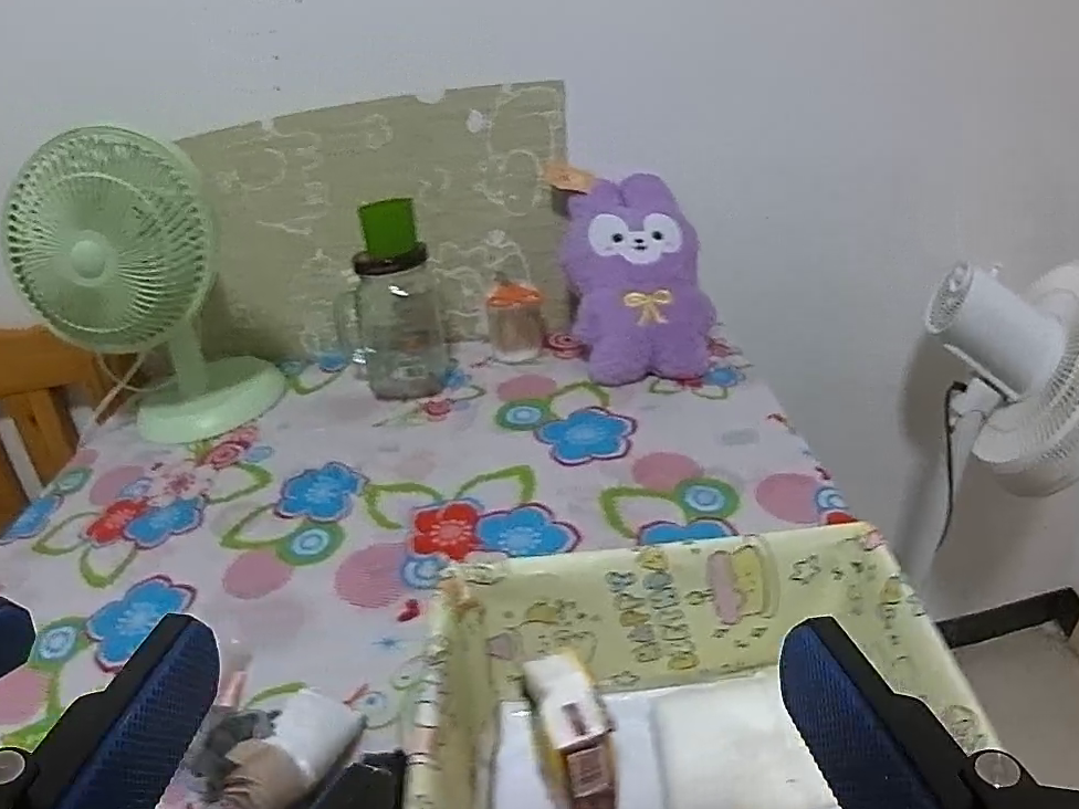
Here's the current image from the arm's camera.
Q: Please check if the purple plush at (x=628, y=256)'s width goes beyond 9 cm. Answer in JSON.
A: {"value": true}
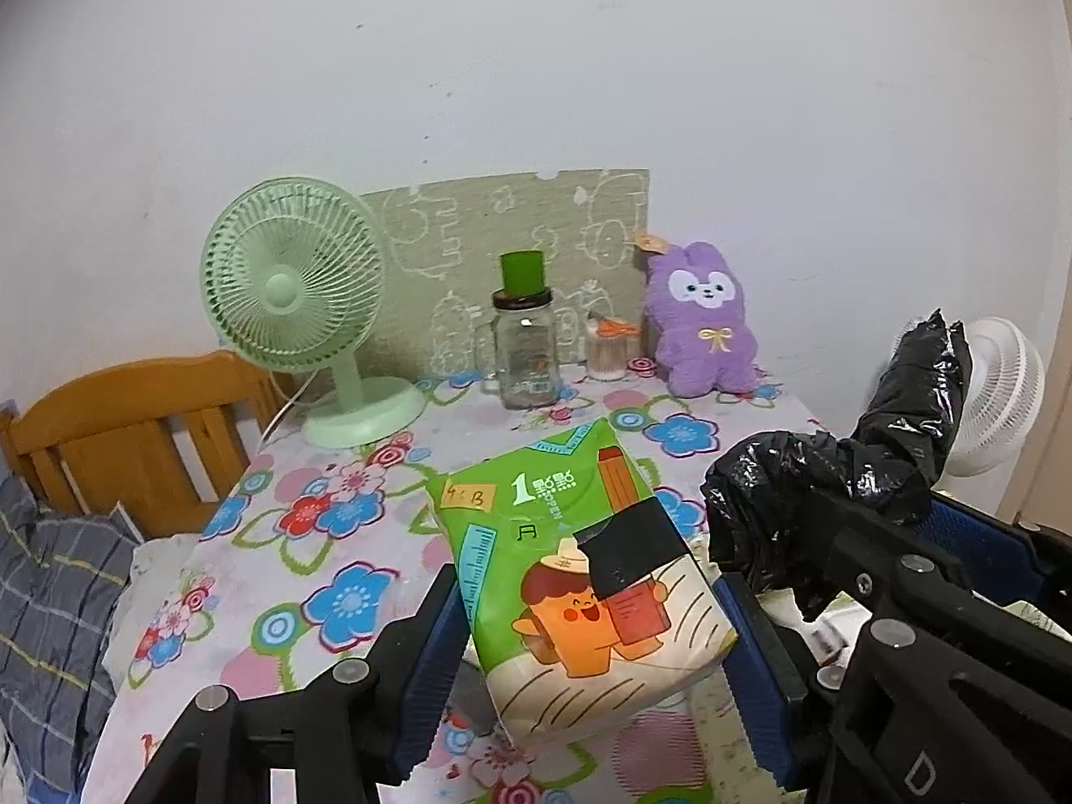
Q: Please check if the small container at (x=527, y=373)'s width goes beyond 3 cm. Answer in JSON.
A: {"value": true}
